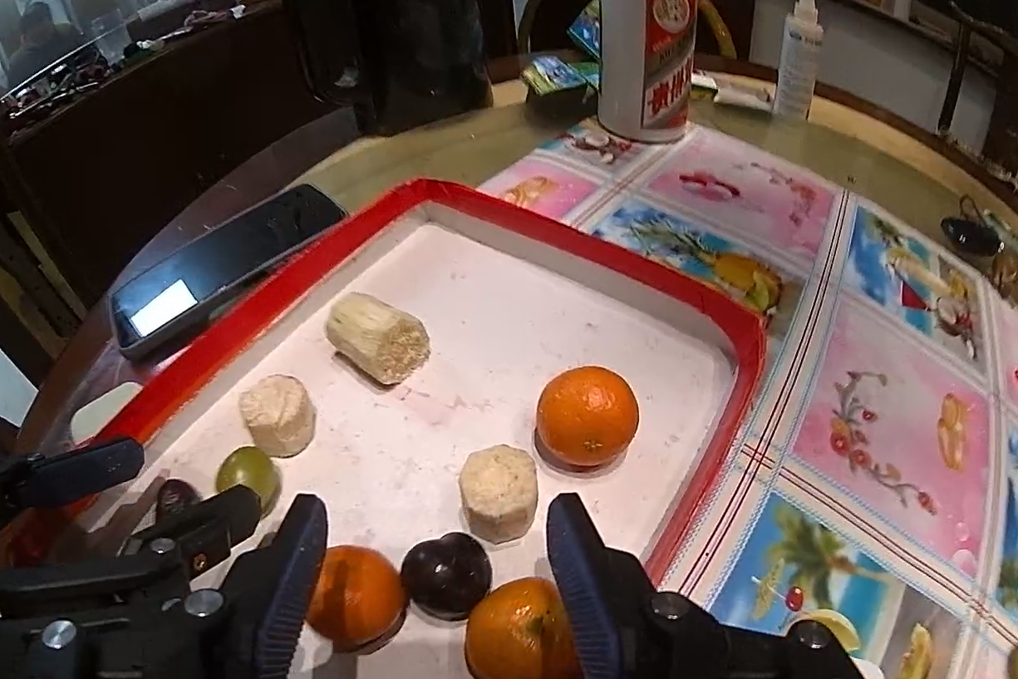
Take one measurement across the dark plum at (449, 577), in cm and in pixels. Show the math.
Physical span ≈ 2.7 cm
Endpoints: (407, 594), (491, 562)
Span in the image = sqrt((491 - 407)^2 + (594 - 562)^2) = 90 px
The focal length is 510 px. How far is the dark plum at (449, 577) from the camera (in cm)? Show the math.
Depth = focal length * physical span / span in the image = 510 * 2.7 / 90 = 15.3 cm
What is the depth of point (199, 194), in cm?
108.0
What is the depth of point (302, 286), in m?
0.247
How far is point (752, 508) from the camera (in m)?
0.167
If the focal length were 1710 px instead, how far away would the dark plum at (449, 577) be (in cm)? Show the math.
Depth = focal length * physical span / span in the image = 1710 * 2.7 / 90 = 51.3 cm
